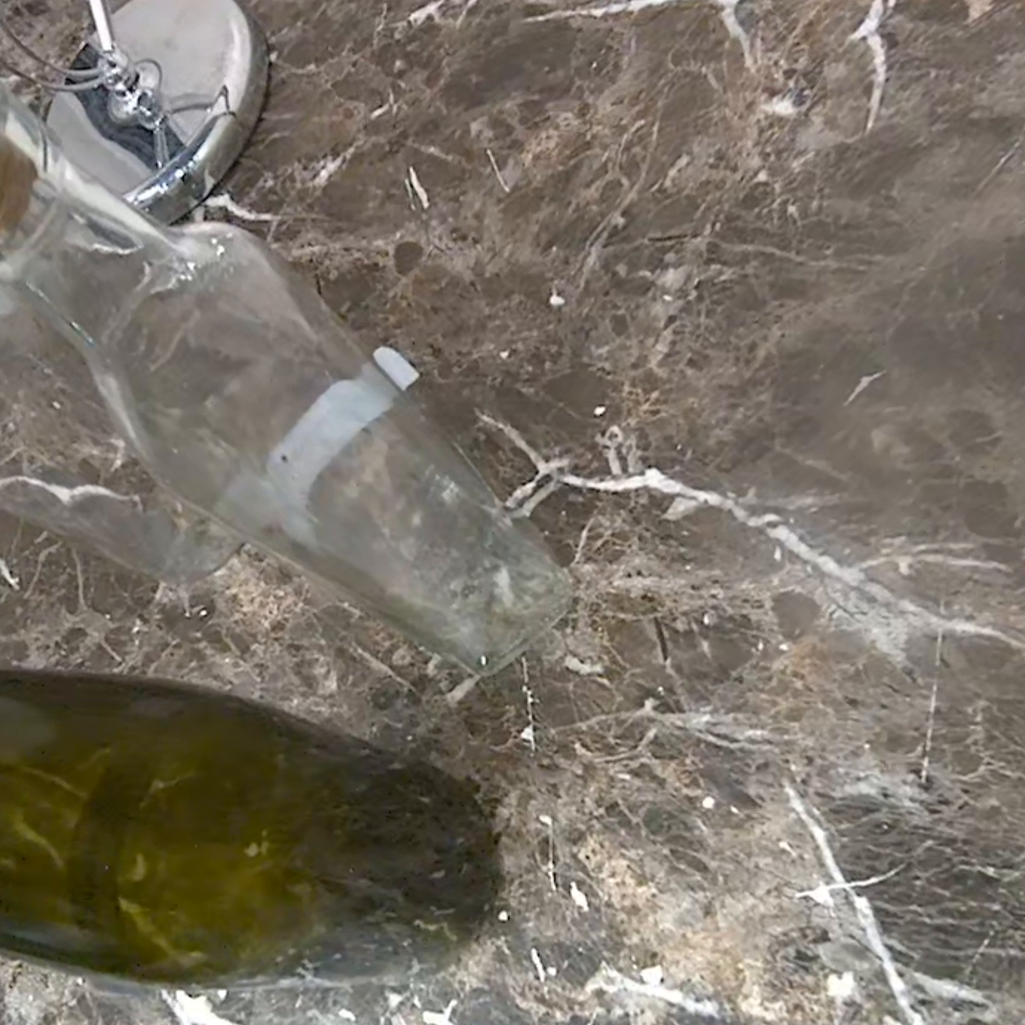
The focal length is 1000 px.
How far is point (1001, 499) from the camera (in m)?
0.339
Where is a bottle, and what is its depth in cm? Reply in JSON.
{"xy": [269, 419], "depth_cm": 23.5}
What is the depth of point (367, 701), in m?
0.417
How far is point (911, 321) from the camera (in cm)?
36.7
